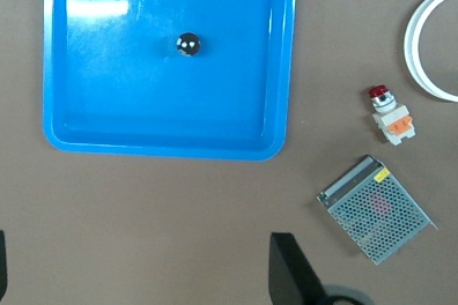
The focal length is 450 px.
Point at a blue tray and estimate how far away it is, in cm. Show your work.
Position in the image: (124, 94)
Edge pixels: (44, 52), (290, 64)
Size in the image = sqrt((290 - 44)^2 + (64 - 52)^2) = 246 px
True size: about 33.6 cm
Distance from the camera = focal length * true size / size in the image = 450 * 33.6 / 246 = 61.5 cm
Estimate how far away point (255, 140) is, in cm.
64.1
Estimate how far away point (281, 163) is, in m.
0.651
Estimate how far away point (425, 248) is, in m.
0.663
